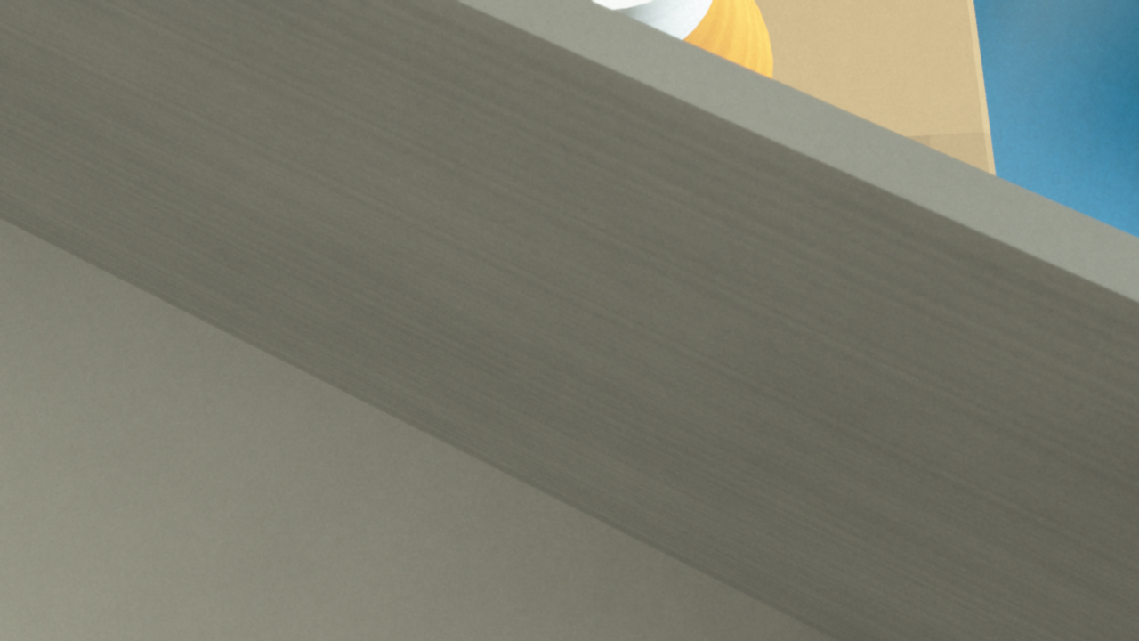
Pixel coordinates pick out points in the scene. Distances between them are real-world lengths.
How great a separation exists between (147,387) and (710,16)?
0.478ft

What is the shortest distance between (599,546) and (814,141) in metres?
0.17

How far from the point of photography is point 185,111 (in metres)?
0.16

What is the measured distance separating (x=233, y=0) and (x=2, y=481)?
0.560 feet

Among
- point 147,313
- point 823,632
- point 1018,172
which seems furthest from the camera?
point 1018,172

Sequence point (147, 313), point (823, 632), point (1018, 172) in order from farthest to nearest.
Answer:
1. point (1018, 172)
2. point (147, 313)
3. point (823, 632)

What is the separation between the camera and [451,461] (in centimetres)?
26.1

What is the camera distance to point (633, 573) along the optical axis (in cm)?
25.3

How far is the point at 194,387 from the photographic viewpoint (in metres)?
0.27

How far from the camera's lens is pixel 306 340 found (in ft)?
0.78

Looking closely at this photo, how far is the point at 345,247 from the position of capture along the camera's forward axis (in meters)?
0.17

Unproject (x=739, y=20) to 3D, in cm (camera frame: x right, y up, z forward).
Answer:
(2.3, 4.0, 18.3)

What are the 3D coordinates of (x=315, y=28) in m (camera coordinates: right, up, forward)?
(-0.022, 0.025, 0.118)

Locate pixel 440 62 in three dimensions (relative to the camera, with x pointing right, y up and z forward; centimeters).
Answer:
(-1.1, 2.1, 11.2)

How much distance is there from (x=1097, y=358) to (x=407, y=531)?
173 millimetres

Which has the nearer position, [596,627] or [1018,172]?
[596,627]

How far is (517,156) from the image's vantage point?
121 millimetres

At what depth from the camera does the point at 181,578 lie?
0.25m

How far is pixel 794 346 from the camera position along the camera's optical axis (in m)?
0.13

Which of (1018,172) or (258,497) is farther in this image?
(1018,172)

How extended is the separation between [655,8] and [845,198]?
2.56 inches

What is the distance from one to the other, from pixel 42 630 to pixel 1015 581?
176mm
